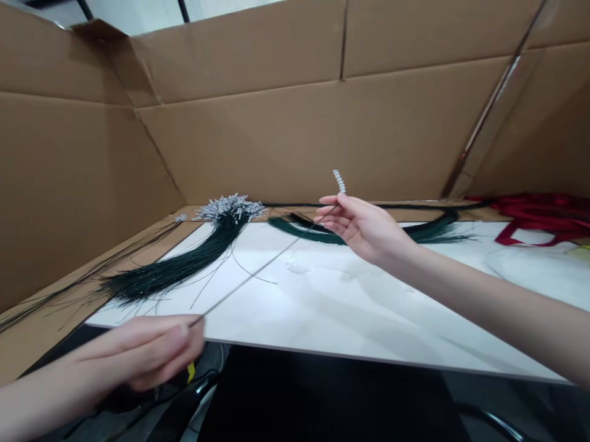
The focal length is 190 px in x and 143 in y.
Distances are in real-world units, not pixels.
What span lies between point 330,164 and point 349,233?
1.856 feet

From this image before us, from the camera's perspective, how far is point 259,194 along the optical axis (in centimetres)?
72.1

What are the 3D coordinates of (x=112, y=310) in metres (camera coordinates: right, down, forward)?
(-0.322, 0.210, 0.301)

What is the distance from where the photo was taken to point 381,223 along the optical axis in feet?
0.700

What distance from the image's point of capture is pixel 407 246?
0.653 feet

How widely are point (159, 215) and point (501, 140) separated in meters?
1.036

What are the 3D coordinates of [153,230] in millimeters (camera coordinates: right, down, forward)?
(-451, 41, 565)

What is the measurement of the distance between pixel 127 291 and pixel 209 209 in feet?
1.266

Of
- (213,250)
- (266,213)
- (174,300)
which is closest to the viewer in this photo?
(174,300)

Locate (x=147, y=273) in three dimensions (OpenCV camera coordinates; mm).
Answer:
(-285, 134, 339)

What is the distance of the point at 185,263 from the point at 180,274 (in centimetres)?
3.1

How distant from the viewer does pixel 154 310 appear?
0.970ft

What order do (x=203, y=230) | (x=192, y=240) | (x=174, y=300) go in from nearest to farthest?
(x=174, y=300) < (x=192, y=240) < (x=203, y=230)

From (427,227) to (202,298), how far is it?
543mm

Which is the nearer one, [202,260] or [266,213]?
[202,260]

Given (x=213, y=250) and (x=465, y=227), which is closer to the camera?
(x=213, y=250)

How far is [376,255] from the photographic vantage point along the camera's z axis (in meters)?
0.211

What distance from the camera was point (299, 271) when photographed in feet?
1.276

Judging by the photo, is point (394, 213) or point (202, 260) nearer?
point (202, 260)

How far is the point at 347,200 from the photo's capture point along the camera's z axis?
0.251 m

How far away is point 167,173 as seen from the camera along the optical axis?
678 millimetres

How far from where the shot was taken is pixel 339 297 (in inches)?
12.90

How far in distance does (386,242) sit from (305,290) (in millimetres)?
208
